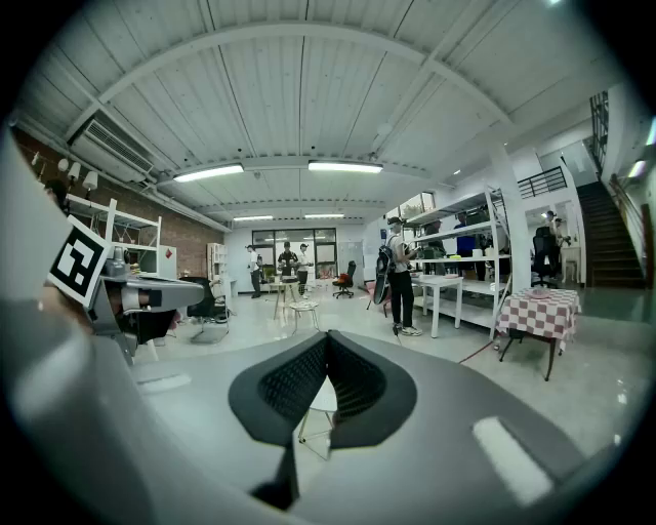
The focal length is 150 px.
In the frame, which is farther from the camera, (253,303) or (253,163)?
(253,303)

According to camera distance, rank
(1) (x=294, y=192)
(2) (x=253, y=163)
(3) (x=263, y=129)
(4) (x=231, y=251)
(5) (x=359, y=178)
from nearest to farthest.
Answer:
(3) (x=263, y=129)
(2) (x=253, y=163)
(5) (x=359, y=178)
(1) (x=294, y=192)
(4) (x=231, y=251)

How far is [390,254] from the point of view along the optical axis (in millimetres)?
1990

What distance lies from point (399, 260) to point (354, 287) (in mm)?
3790

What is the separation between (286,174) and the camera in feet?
9.39

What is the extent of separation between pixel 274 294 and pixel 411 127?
550.4cm

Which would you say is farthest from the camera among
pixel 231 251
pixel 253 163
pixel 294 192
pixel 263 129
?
pixel 231 251

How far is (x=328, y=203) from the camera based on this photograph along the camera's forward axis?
4.26 metres

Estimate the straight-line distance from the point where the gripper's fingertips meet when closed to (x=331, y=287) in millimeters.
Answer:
5415

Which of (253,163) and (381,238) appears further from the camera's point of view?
(381,238)

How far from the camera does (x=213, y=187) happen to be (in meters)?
2.85

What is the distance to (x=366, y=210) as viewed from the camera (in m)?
4.88

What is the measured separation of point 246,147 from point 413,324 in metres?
3.78

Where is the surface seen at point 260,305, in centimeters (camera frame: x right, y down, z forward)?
(-179.7, 138.7, 387.9)

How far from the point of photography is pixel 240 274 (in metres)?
5.12

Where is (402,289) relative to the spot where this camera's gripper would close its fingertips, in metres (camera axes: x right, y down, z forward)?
(1.016, 0.430, 1.825)

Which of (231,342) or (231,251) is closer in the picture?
(231,342)

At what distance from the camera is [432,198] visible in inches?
284.44

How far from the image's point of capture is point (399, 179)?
10.323 ft

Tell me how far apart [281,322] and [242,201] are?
3.26 meters

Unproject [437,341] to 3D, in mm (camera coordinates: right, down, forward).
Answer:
(1361, 1093, 1525)

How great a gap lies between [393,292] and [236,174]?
3506 millimetres

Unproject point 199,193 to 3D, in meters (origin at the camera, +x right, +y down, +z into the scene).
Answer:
(-3.104, -1.470, 2.978)

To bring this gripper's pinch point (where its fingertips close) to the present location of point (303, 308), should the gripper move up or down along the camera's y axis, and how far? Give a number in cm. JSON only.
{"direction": "down", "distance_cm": 70.2}

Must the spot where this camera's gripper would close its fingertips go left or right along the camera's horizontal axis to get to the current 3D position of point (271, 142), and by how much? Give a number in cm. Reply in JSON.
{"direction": "left", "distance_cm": 82.4}

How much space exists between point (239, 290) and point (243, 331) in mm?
3381

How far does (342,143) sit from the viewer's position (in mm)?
2084
